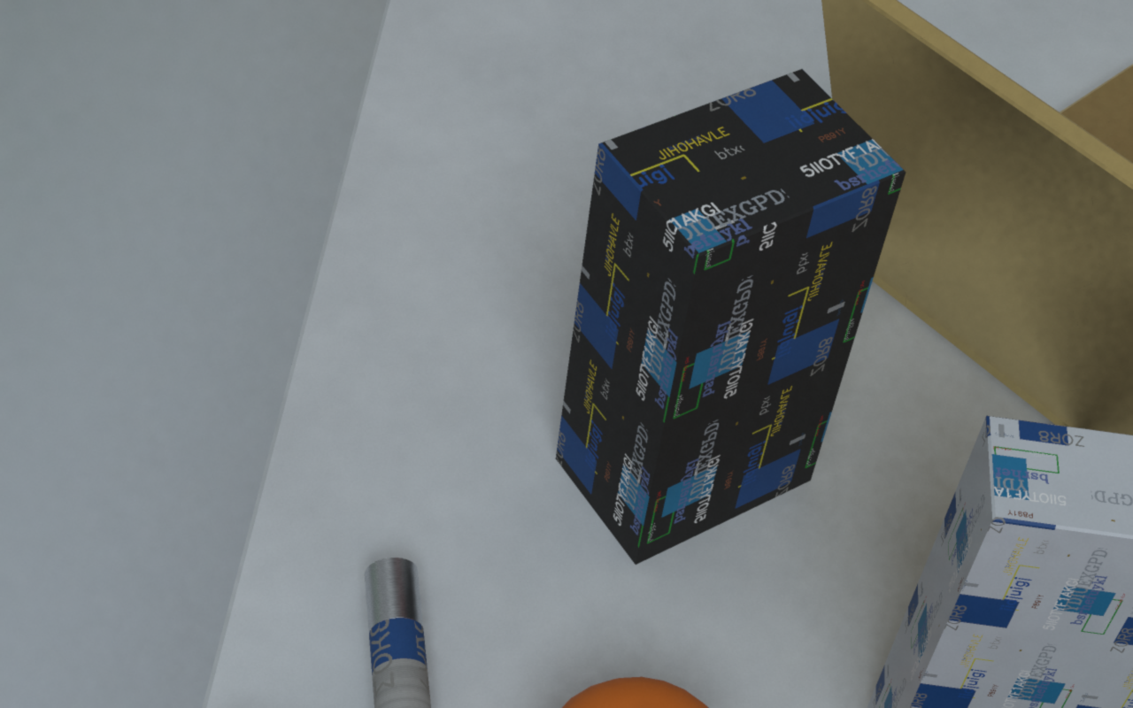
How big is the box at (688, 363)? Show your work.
Real size ≈ 20.4 cm
Endpoints: (629, 555), (777, 78)
Size in pixels = sqrt((777 - 629)^2 + (555 - 78)^2) = 499 px
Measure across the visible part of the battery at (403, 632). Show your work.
Real size ≈ 2.0 cm
Endpoints: (369, 635), (423, 631)
Size in pixels = sqrt((423 - 369)^2 + (635 - 631)^2) = 54 px
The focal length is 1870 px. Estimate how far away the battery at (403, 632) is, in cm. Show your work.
Distance = focal length * real size / size in pixels = 1870 * 2.0 / 54 = 69.3 cm
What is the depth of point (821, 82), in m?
0.97
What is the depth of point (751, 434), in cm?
73.6
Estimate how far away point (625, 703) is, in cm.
64.3
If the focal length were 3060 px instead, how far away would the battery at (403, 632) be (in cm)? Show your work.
Distance = focal length * real size / size in pixels = 3060 * 2.0 / 54 = 113.3 cm
